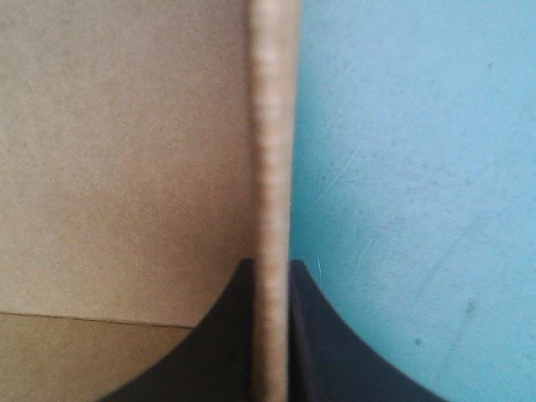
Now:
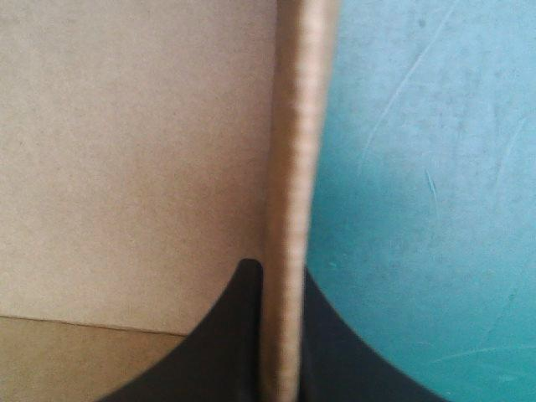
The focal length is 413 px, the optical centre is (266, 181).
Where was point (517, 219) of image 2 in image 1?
[365, 296]
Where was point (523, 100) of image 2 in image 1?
[372, 228]
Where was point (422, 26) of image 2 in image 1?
[323, 180]
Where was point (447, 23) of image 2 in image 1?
[336, 181]
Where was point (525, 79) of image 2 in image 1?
[374, 217]
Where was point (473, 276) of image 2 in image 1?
hidden
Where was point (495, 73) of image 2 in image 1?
[358, 211]
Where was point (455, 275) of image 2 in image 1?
hidden
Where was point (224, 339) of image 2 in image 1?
on the gripper
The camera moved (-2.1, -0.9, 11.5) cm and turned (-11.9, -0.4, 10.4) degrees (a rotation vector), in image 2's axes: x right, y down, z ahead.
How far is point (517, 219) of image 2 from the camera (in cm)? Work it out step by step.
In image 1: (365, 296)
Lens distortion: small
Corrected for the turn = (365, 296) rotated by (11.9, 0.4, -10.4) degrees = (376, 189)
Shift in x = 376 - 517 = -141 px
Pixels from centre = 376 - 266 = 110 px
Depth = (focal length * move right - pixels from centre * move ahead) / shift = (413 * (-2.1) - 110 * 11.5) / (-141) = (-867.3 - 1265) / (-141) = -2132.3 / (-141) = 15.1 cm
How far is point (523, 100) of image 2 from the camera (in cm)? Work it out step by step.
In image 1: (372, 228)
Lens distortion: small
Corrected for the turn = (372, 228) rotated by (11.9, 0.4, -10.4) degrees = (374, 122)
Shift in x = 374 - 523 = -149 px
Pixels from centre = 374 - 266 = 108 px
Depth = (focal length * move right - pixels from centre * move ahead) / shift = (413 * (-2.1) - 108 * 11.5) / (-149) = (-867.3 - 1242) / (-149) = -2109.3 / (-149) = 14.2 cm
